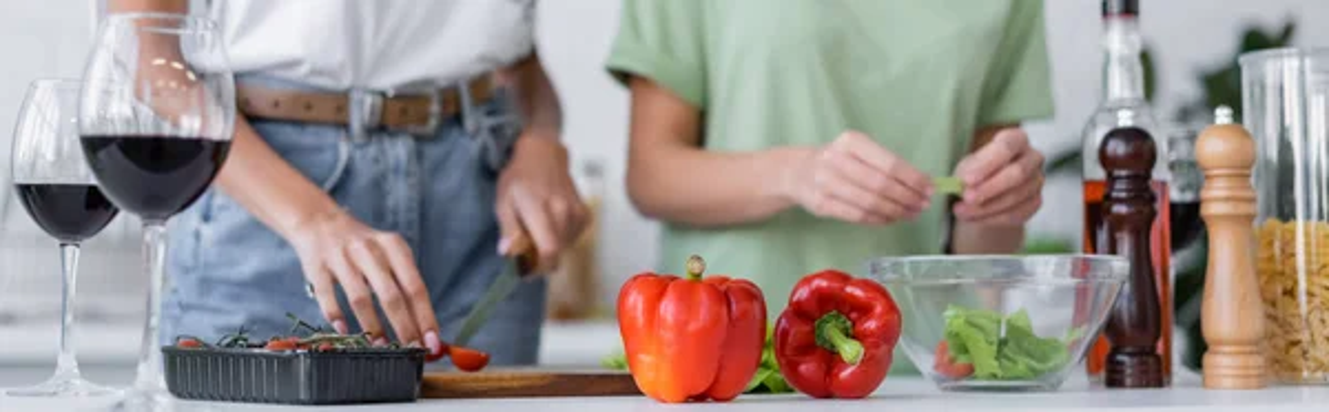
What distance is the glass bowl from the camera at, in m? about 1.84m
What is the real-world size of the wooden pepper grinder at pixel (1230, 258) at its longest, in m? about 0.20m
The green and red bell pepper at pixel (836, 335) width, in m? about 0.08m
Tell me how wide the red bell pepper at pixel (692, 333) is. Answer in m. about 0.09m
